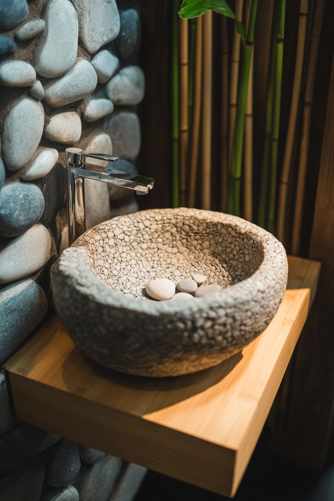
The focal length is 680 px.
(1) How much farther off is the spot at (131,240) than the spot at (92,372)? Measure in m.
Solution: Approximately 0.20 m.
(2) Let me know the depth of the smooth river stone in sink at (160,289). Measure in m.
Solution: It's 1.39 m away.
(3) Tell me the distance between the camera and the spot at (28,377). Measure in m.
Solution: Around 1.27 m.
